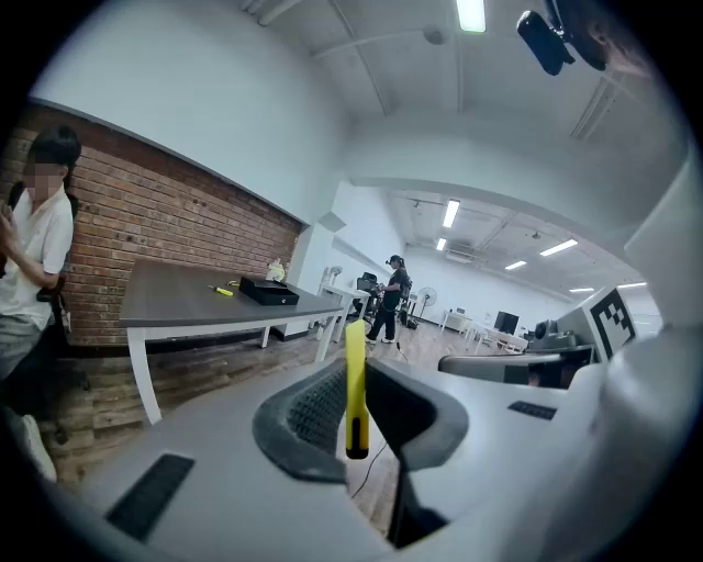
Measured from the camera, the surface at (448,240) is 545.0 centimetres away.
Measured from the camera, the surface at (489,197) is 122.1 centimetres away.
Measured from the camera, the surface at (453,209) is 281.5 centimetres away.
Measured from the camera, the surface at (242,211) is 119.2 centimetres away.
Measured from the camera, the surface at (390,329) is 289.4 centimetres away.
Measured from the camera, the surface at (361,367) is 10.8 centimetres away.
